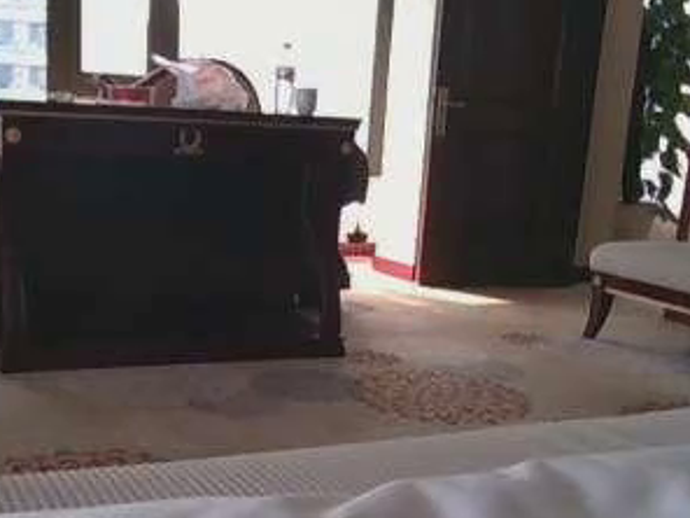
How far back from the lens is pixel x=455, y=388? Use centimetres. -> About 289.5 centimetres
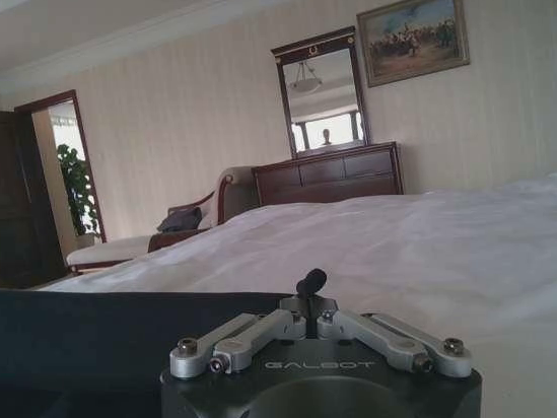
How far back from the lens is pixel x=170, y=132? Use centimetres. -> About 409.2 centimetres
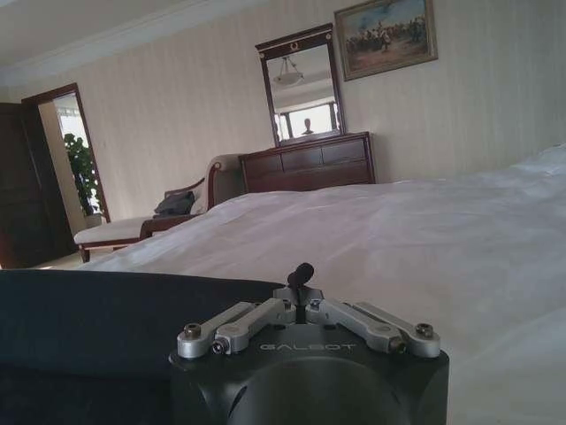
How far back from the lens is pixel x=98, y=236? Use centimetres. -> About 350.1 centimetres
